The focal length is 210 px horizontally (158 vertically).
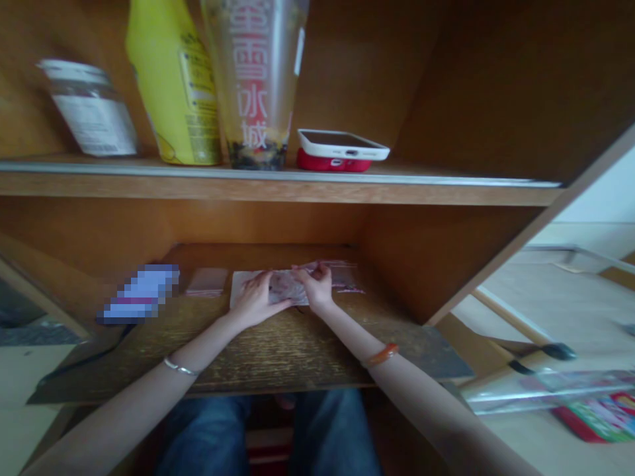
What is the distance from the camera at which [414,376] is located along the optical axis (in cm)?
29.3

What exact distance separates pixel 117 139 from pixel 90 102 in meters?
0.044

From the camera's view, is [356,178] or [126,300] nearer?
[356,178]

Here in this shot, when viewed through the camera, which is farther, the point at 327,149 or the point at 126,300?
the point at 126,300

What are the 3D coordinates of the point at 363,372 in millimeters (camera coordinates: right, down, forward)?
(64, 263, 320)

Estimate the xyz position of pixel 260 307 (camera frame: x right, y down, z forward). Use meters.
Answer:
(-0.101, 0.161, 0.355)

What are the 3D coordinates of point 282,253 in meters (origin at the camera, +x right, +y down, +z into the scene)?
(-0.100, 0.060, 0.584)

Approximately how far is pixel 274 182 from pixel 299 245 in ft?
1.513

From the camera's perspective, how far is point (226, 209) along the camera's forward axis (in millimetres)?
562

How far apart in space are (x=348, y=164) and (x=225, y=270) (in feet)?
1.362

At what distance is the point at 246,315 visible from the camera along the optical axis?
0.338 meters

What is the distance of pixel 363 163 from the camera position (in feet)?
0.836

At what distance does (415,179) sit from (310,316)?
1.123 feet

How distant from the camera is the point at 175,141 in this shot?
19.0cm

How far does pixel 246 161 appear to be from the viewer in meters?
0.197

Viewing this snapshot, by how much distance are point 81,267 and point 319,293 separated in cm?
38.1

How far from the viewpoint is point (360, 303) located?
462 mm

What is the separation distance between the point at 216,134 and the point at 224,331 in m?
0.356

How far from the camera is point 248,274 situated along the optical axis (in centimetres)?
48.9

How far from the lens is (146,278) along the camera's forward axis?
1.177ft

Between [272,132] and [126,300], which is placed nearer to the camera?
[272,132]
